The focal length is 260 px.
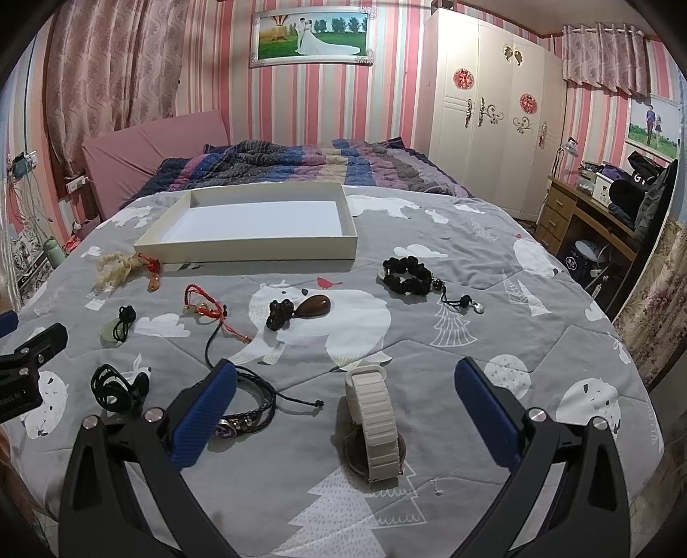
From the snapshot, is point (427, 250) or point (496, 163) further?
point (496, 163)

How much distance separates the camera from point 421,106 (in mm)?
2280

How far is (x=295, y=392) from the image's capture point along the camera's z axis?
196 mm

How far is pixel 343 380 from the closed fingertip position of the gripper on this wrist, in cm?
9.1

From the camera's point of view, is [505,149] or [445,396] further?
[505,149]

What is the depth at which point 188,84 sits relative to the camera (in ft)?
5.685

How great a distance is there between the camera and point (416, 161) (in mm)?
1935

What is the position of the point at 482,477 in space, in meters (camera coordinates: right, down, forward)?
(0.101, 0.142, 0.133)

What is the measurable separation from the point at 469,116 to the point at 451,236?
7.702 feet

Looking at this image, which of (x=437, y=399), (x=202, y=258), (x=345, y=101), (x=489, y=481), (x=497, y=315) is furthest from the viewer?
(x=345, y=101)

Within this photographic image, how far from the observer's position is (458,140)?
6.894 feet

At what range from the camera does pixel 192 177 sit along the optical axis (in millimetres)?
1460

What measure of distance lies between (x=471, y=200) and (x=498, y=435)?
664mm

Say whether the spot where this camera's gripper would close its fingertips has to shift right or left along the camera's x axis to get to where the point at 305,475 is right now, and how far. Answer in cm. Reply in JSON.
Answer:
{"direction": "left", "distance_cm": 2.7}

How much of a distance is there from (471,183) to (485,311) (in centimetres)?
258.1

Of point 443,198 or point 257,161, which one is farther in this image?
point 257,161

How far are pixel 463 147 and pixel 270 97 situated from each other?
215.2 centimetres

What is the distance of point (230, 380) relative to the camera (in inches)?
3.86

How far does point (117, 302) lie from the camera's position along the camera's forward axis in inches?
9.92

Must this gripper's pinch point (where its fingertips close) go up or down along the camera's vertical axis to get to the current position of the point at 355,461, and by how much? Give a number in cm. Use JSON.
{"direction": "down", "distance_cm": 8.4}

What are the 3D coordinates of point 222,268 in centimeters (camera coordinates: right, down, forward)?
(-15.9, -1.8, 32.1)

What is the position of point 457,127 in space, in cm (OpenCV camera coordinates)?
(107.2, -146.4, 202.1)

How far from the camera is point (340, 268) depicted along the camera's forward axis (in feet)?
1.101

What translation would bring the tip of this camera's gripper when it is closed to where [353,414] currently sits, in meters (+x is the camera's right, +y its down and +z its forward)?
(0.006, 0.059, 0.045)

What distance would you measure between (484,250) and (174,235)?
1.738ft

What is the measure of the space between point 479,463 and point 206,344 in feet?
0.841

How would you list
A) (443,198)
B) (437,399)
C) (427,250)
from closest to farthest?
(437,399) → (427,250) → (443,198)
